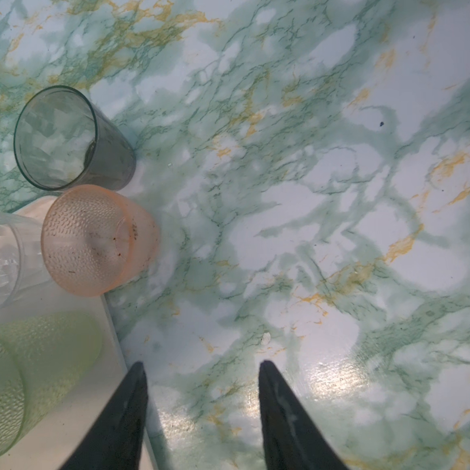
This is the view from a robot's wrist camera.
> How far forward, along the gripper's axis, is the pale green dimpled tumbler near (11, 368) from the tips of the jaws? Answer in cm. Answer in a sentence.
The pale green dimpled tumbler near (11, 368) lies ahead of the gripper tips, along the gripper axis, by 5.5 cm.
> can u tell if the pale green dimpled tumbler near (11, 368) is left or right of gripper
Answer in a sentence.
Relative to my fingers, the pale green dimpled tumbler near (11, 368) is on my left.
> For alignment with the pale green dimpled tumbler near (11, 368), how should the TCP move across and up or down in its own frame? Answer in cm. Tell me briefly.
Move 12.0 cm to the left and 7.0 cm down.
